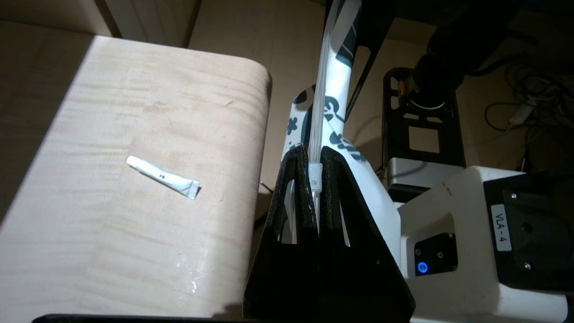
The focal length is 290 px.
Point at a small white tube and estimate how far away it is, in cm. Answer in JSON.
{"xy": [184, 185], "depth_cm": 27.5}
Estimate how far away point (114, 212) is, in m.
0.268
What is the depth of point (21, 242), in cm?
24.9
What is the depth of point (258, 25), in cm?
136.6
